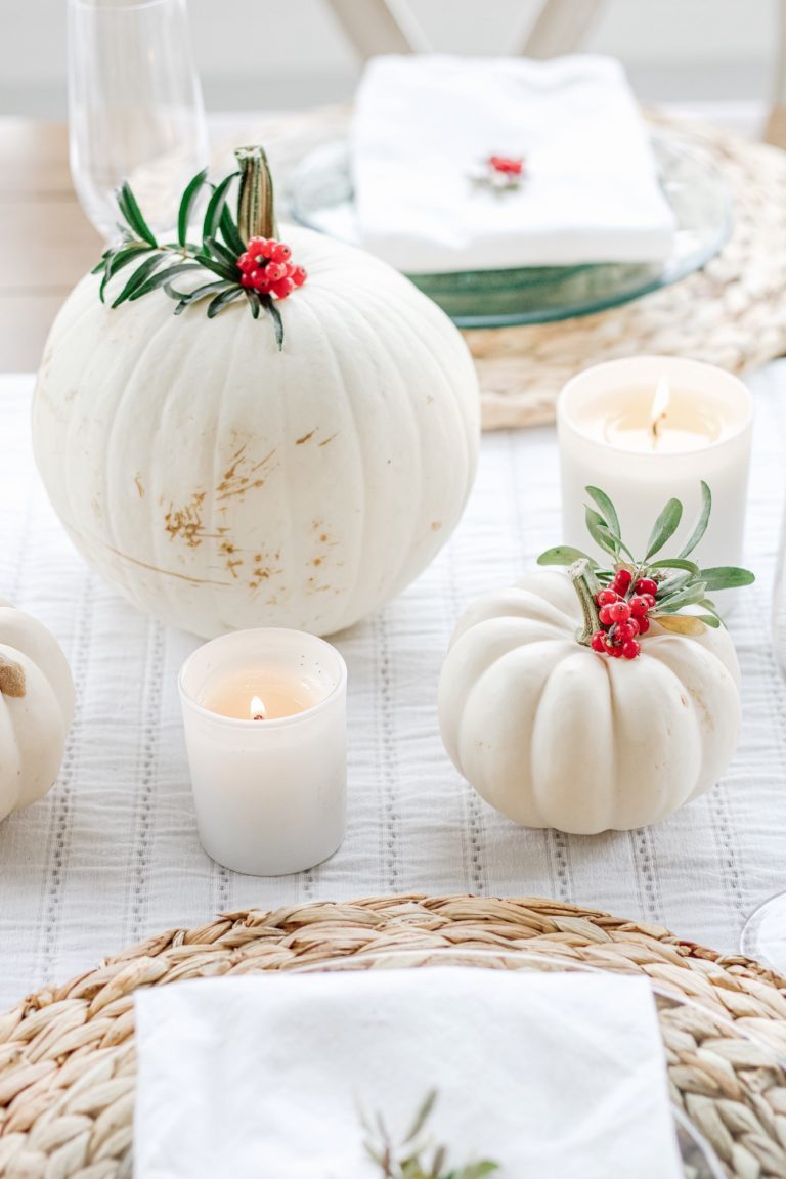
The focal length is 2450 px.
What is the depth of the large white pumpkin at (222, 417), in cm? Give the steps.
Edge pixels: (30, 431), (480, 431)
Actual size ~ 19.2 cm
Size in pixels = 480 - 30 = 450 px
Distance from the camera = focal length * actual size / size in pixels = 2450 * 19.2 / 450 = 104.5 cm
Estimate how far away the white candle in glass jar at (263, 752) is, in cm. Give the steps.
Edge pixels: (263, 629), (263, 877)
Actual size ~ 10.1 cm
Size in pixels = 877 - 629 = 248 px
Distance from the camera = focal length * actual size / size in pixels = 2450 * 10.1 / 248 = 99.8 cm
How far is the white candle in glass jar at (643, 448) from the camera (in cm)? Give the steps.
Edge pixels: (643, 356), (642, 557)
Actual size ~ 9.2 cm
Size in pixels = sqrt((643 - 642)**2 + (557 - 356)**2) = 201 px
Distance from the camera = focal length * actual size / size in pixels = 2450 * 9.2 / 201 = 112.1 cm
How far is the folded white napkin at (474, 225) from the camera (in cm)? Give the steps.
Edge pixels: (352, 164), (655, 164)
Actual size ~ 17.3 cm
Size in pixels = 655 - 352 = 303 px
Distance from the camera = focal length * actual size / size in pixels = 2450 * 17.3 / 303 = 139.9 cm
